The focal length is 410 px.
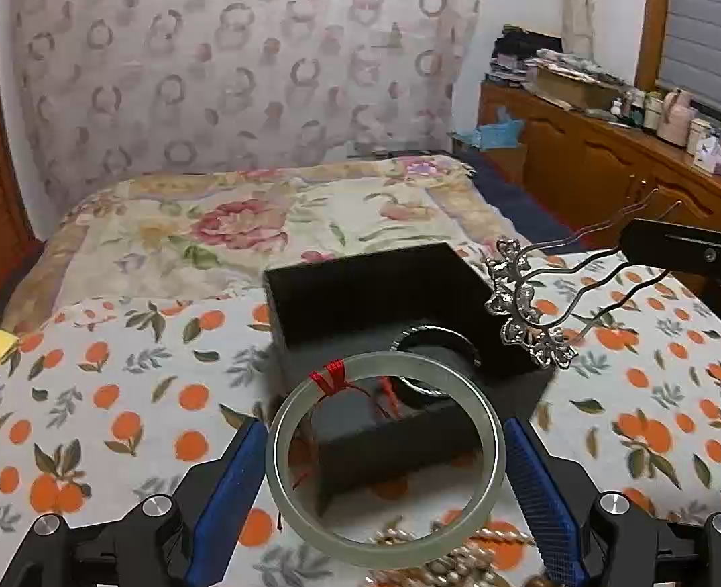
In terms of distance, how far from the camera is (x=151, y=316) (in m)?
0.302

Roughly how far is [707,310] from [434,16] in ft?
6.526

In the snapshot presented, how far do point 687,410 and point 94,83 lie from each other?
2.214 metres

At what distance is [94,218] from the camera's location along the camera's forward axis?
3.220 ft

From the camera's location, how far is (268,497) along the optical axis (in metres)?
0.190

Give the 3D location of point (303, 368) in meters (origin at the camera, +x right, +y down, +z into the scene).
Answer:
(-0.037, 0.047, 0.260)

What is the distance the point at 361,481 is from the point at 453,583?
0.069 m

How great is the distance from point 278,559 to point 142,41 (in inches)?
80.64

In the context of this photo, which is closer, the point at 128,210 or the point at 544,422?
the point at 544,422

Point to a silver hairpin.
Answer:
(528, 297)

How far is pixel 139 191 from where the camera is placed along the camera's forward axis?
3.716ft

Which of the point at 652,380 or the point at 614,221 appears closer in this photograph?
the point at 652,380

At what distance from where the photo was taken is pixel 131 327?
0.290 m

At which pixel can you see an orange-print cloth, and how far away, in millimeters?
(119, 418), 223 millimeters

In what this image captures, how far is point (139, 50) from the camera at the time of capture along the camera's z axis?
145.6 centimetres

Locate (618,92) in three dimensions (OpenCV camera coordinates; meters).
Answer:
(1.133, -0.927, 1.427)

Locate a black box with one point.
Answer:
(387, 324)

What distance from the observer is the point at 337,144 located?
2.049 m

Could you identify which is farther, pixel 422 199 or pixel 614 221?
pixel 614 221

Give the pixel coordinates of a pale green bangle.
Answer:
(384, 458)

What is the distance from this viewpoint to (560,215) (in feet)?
5.520
